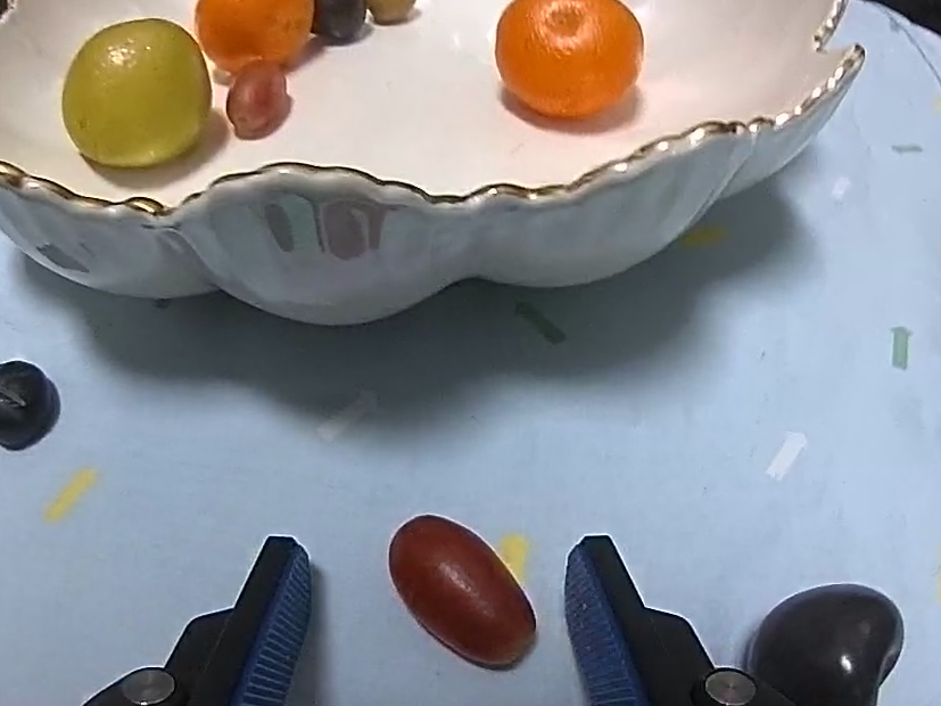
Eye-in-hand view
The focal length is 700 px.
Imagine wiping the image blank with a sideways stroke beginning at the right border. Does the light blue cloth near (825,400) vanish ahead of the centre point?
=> yes
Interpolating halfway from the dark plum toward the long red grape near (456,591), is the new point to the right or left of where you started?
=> left
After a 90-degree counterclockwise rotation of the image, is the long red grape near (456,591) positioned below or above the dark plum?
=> below
